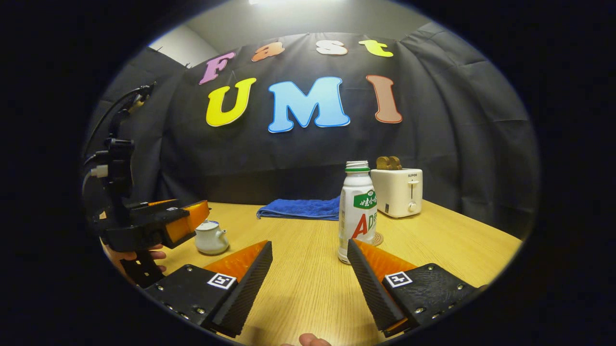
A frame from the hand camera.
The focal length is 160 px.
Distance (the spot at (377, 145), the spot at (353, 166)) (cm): 46.6
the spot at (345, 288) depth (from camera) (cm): 16.2
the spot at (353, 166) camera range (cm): 22.6
